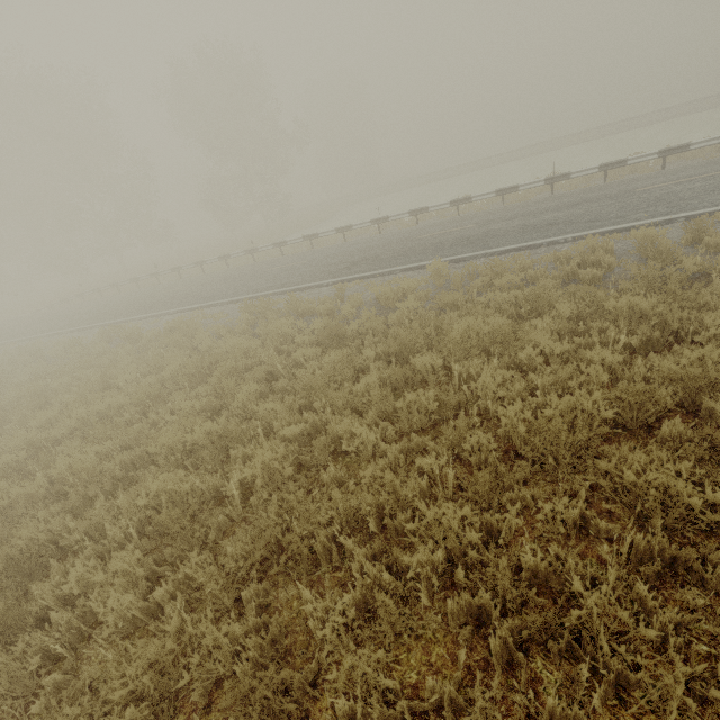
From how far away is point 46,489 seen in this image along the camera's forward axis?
6.38 metres

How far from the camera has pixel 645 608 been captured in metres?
2.68

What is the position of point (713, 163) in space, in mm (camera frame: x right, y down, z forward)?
(12377, -6868, 12594)

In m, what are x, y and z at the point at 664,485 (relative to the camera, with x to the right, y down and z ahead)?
(2.47, 1.02, 2.92)

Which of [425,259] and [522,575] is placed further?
[425,259]

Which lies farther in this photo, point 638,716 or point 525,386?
point 525,386

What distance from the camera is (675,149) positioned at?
1390 centimetres

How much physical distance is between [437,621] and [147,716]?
2292 millimetres

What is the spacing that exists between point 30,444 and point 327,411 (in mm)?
6323

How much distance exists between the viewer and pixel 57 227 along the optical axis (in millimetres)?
33844

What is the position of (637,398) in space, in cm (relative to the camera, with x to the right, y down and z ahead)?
(306, 43, 397)

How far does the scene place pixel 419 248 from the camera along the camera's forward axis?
43.1 ft

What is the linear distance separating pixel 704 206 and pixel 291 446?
38.6ft

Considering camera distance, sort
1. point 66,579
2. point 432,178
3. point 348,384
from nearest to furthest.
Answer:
point 66,579 → point 348,384 → point 432,178

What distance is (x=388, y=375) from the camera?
6160 mm

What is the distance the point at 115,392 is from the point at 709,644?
10.2 meters

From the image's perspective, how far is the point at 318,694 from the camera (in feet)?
9.20

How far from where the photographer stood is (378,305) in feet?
31.8

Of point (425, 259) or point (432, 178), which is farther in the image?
point (432, 178)

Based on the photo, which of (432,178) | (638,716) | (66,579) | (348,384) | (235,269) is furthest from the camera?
(432,178)

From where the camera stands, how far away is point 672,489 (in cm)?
287
